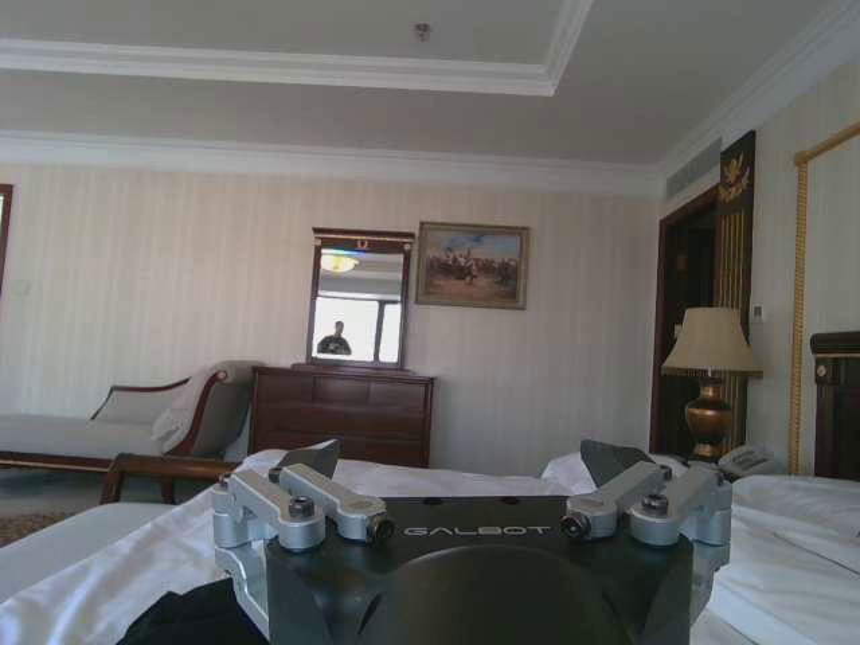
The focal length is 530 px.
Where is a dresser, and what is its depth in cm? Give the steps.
Pixel: (378, 410)
Opposite edges: (251, 406), (431, 420)
Size in the image = √((431 − 251)² + (420 − 406)²) = 181 px
Physical size ≈ 114.8 cm
Distance = focal length × physical size / size in the image = 530 × 114.8 / 181 = 336.2 cm
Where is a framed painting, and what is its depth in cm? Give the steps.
Pixel: (470, 262)
Opposite edges: (418, 262), (526, 268)
Size in the image = √((526 − 418)² + (268 − 262)²) = 108 px
Physical size ≈ 78.2 cm
Distance = focal length × physical size / size in the image = 530 × 78.2 / 108 = 383.8 cm
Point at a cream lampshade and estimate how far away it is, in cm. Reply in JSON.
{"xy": [712, 346], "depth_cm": 241.5}
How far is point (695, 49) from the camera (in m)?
2.443
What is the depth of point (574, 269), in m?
3.856
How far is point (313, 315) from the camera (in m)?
3.826
